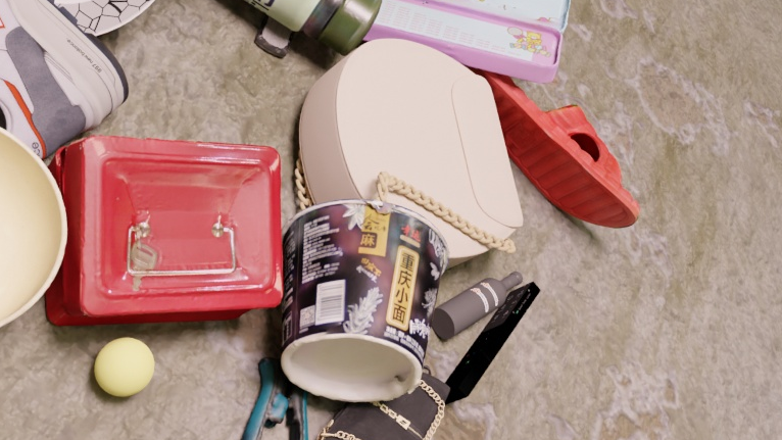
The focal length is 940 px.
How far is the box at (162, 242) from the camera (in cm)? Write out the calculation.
Edges: (44, 294), (282, 294)
Real size parallel to the image plane ≈ 17.4 cm
Size in pixels = 282 - 44 = 238 px
Distance from the camera = focal length × real size / size in pixels = 940 × 17.4 / 238 = 68.7 cm
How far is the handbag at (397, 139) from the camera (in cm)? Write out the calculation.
Edges: (296, 162), (510, 162)
Real size parallel to the image plane ≈ 19.4 cm
Size in pixels = 510 - 296 = 214 px
Distance from the camera = focal length × real size / size in pixels = 940 × 19.4 / 214 = 85.2 cm
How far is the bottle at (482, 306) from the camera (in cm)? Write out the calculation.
Edges: (433, 330), (521, 274)
Real size parallel to the image plane ≈ 9.7 cm
Size in pixels = √((521 - 433)² + (330 - 274)²) = 104 px
Distance from the camera = focal length × real size / size in pixels = 940 × 9.7 / 104 = 87.7 cm
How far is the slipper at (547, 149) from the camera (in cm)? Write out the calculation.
Edges: (475, 71), (636, 221)
Real size parallel to the image plane ≈ 22.7 cm
Size in pixels = √((636 - 475)² + (221 - 71)²) = 220 px
Distance from the camera = focal length × real size / size in pixels = 940 × 22.7 / 220 = 97.0 cm
